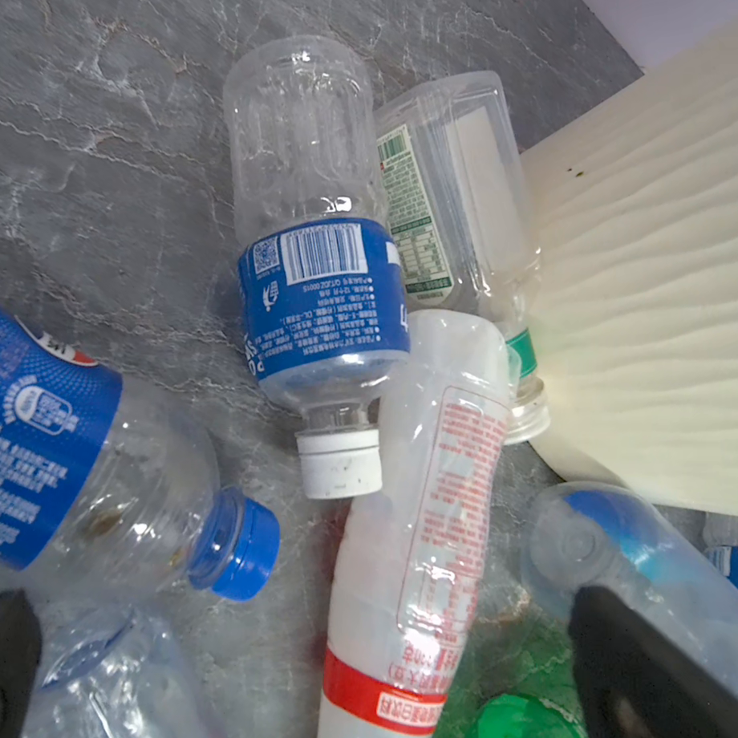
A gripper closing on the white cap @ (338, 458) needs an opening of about one inch.
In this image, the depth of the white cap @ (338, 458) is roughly eight inches.
